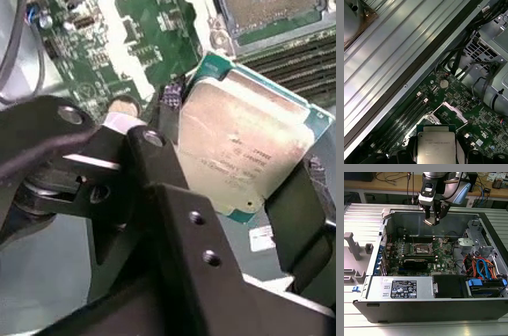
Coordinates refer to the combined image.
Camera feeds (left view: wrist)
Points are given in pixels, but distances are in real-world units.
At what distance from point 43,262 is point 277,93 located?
0.647 ft

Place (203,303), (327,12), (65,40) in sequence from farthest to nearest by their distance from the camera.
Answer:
(65,40)
(327,12)
(203,303)

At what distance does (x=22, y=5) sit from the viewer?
0.263m

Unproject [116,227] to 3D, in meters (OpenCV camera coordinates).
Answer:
(-0.013, 0.015, 0.114)

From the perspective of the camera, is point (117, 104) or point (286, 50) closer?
point (286, 50)

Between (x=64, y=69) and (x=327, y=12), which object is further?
(x=64, y=69)

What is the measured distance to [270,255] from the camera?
0.217 metres

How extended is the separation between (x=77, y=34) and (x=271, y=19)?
4.75 inches

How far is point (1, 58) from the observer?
12.54 inches

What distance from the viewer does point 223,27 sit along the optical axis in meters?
0.275

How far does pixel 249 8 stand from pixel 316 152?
0.309 feet

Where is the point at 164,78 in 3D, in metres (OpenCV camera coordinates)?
(-0.002, -0.059, 0.302)

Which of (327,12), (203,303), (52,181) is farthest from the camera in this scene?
(327,12)

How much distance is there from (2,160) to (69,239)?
0.215m

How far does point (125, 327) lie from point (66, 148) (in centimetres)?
4.6

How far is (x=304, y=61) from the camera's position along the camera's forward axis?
28.3cm

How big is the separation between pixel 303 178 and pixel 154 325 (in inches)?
3.50

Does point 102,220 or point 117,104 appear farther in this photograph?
point 117,104

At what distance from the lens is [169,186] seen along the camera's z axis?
0.096 meters

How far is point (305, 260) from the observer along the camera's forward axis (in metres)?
0.129

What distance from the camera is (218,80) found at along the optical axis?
142 mm

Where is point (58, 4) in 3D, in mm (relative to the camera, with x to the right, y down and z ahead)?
(-66, -99, 281)

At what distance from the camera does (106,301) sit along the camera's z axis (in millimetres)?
73
